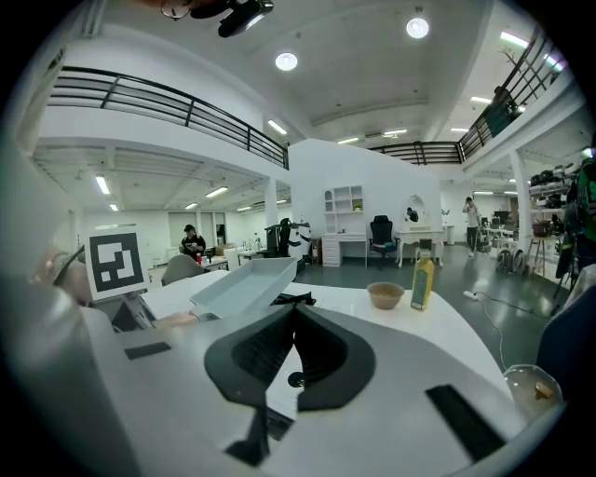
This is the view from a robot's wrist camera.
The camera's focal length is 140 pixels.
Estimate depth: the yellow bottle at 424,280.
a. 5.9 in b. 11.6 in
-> b. 11.6 in
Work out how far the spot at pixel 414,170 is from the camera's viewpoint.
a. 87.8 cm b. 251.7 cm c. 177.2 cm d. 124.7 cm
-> b. 251.7 cm
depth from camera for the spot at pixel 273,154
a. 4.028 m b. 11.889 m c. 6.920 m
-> a. 4.028 m
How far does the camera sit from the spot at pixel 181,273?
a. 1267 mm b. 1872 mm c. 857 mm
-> a. 1267 mm
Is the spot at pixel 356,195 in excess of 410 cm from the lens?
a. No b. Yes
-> a. No
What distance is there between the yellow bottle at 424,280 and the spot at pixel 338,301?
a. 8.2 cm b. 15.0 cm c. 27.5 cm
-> c. 27.5 cm
